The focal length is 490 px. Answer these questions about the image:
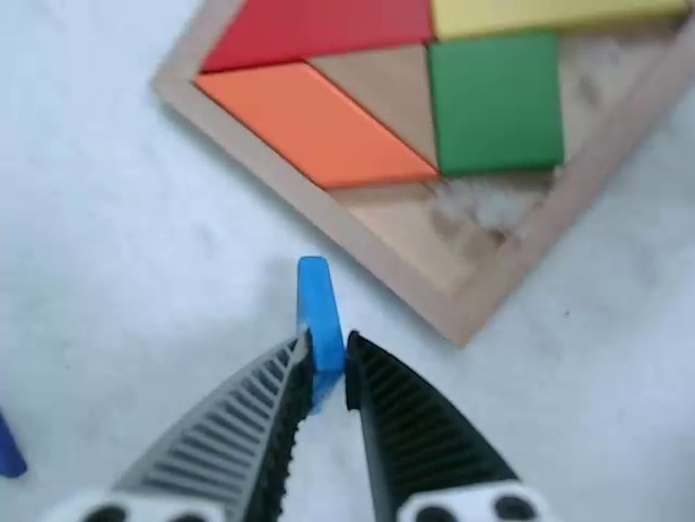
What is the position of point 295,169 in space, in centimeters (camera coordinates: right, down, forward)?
(-1.5, -2.6, 14.2)

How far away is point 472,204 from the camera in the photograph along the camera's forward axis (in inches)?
5.64

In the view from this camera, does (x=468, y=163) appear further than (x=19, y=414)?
No

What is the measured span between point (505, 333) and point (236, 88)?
0.349ft

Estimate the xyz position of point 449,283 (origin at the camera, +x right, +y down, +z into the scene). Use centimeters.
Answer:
(3.0, 0.7, 14.6)

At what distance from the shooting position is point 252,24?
13.9 cm

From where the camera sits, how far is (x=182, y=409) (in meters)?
0.155

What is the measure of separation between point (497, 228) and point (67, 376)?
14.1 cm

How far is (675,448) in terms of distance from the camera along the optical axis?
14.5cm

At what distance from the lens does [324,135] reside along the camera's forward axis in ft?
0.459

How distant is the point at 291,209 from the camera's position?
149 millimetres

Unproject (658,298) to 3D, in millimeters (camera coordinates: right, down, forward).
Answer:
(90, 11, 143)

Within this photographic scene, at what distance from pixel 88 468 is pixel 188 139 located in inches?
4.29

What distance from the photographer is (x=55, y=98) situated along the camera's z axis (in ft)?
0.496

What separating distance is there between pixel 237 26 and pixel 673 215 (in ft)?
0.444

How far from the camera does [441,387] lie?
5.93 inches

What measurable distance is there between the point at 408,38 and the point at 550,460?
130 millimetres

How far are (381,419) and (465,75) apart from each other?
0.308 ft

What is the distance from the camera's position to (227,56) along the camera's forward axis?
14.0cm

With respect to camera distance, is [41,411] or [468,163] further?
[41,411]
